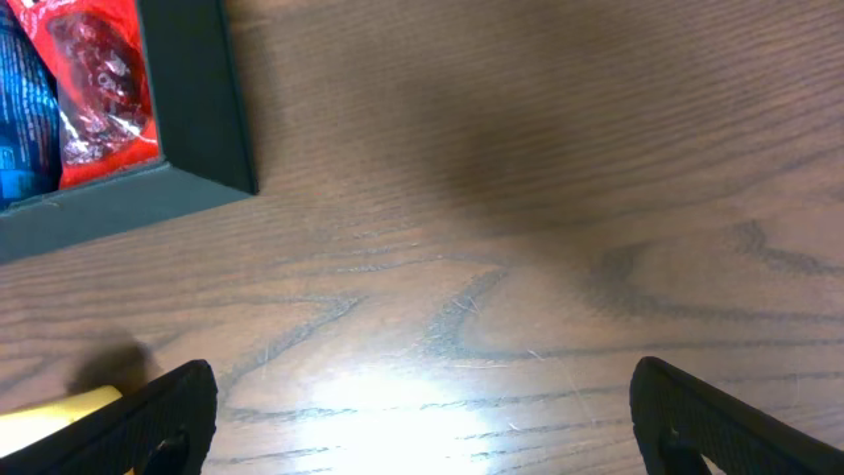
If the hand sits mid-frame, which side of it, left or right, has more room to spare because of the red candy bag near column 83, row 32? right
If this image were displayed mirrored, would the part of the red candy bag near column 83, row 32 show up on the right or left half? right
